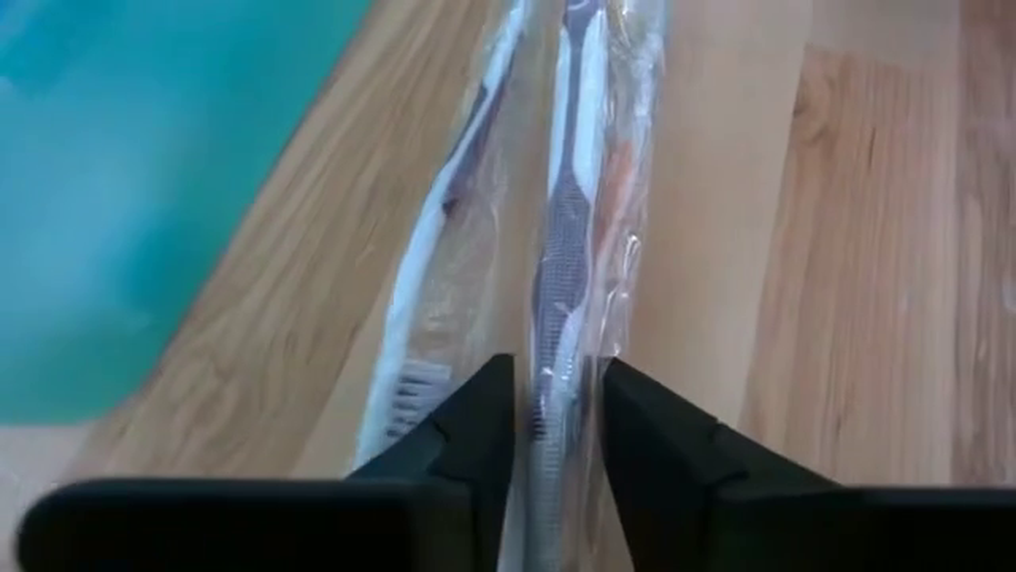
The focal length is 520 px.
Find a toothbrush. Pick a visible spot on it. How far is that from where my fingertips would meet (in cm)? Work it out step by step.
Where the fingertips would meet: at (557, 376), depth: about 10.9 cm
Toothbrush: at (562, 291), depth: about 11.4 cm
Ahead = object depth - fingertip depth = 11.4 - 10.9 = 0.5 cm
Right of the fingertips: about 0.2 cm
Down from the fingertips: about -1.8 cm
Straight-line distance = sqrt(ahead^2 + right^2 + down^2) = sqrt(0.5^2 + 0.2^2 + (-1.8)^2) = 1.9 cm
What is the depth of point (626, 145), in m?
0.133
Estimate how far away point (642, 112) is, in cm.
13.9
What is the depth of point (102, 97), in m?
0.139
